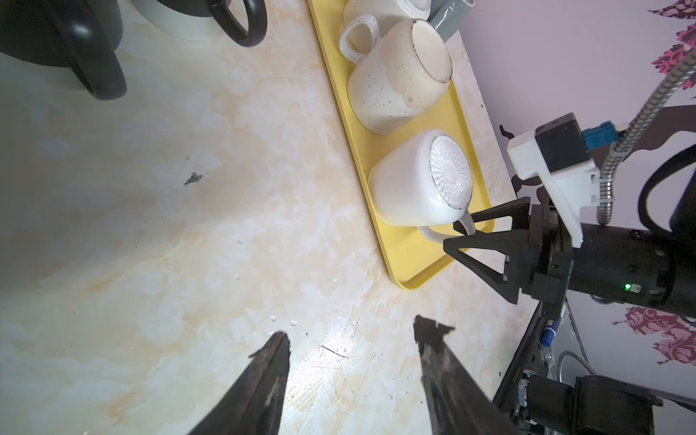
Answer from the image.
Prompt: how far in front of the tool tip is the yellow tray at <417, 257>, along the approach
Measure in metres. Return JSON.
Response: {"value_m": 0.198}

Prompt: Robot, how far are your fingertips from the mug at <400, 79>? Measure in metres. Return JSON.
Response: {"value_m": 0.234}

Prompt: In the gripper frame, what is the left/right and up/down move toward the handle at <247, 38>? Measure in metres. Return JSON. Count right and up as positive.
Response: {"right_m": -0.074, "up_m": 0.111}

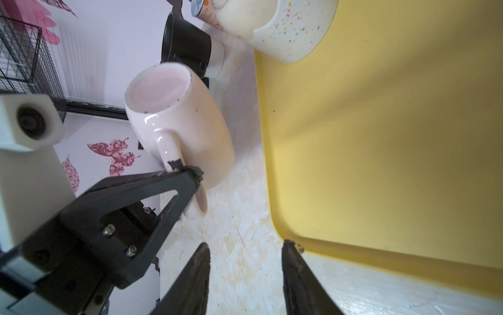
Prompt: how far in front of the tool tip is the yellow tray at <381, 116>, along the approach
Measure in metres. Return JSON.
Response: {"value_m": 0.066}

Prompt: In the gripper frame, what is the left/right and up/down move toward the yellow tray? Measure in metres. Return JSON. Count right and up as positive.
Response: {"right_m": 0.105, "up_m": 0.049}

